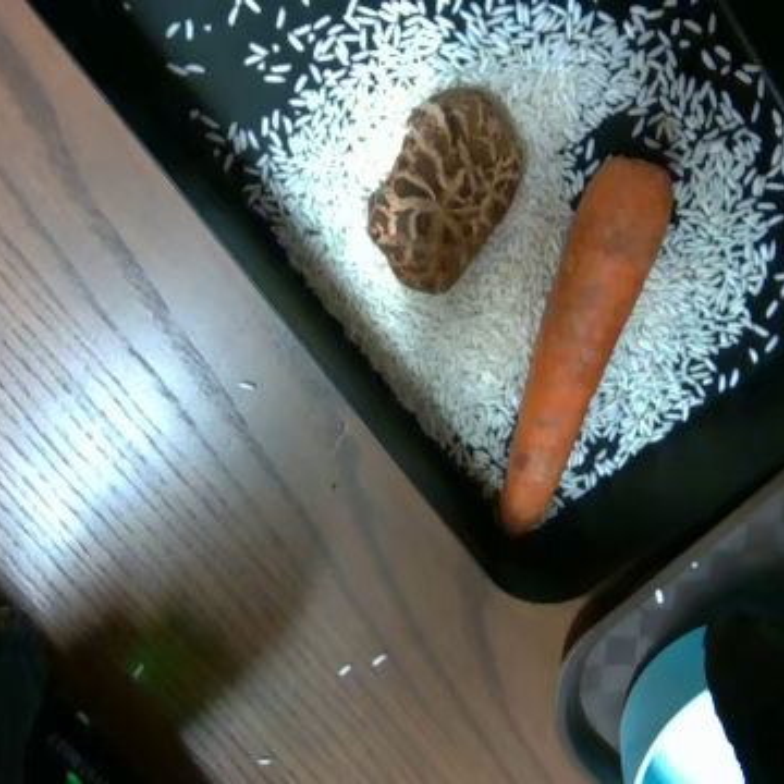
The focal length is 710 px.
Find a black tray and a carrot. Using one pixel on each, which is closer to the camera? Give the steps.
Black tray: pixel (619, 532), depth ~ 25.0 cm
Carrot: pixel (628, 199), depth ~ 21.5 cm
Compare the depths: 21.5 < 25.0
Closer to the camera: carrot
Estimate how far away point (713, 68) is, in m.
0.23
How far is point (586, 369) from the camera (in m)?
0.23
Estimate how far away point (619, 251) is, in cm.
21.7
